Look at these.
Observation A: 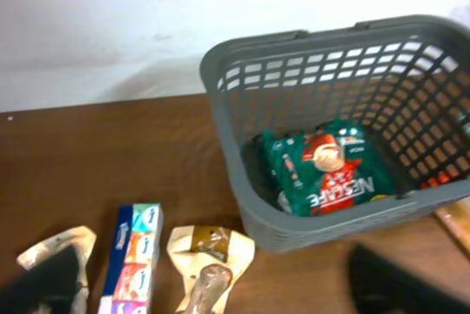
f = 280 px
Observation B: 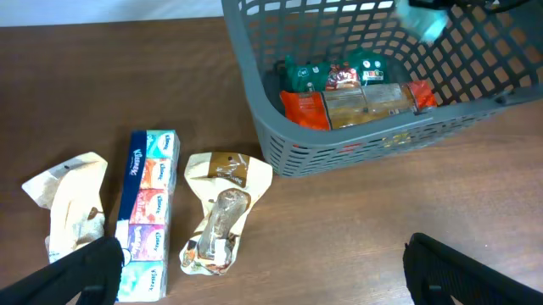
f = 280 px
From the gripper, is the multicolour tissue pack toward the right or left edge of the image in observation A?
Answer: Left.
